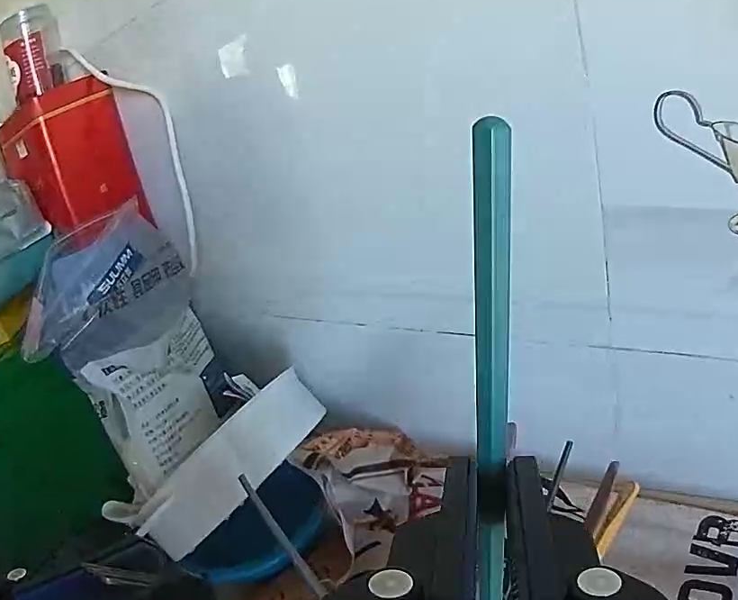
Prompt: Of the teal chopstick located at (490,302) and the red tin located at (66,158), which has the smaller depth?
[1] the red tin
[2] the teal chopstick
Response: [2]

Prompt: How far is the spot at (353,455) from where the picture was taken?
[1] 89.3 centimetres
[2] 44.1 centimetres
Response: [2]

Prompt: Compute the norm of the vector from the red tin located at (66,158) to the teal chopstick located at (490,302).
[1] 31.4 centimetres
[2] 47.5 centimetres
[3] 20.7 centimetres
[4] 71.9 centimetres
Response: [2]

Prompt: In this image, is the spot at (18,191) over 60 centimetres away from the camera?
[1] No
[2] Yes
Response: [1]

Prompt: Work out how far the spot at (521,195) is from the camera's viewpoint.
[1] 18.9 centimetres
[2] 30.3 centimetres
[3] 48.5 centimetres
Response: [2]

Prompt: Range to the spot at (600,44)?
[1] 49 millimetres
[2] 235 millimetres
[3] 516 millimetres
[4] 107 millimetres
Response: [2]

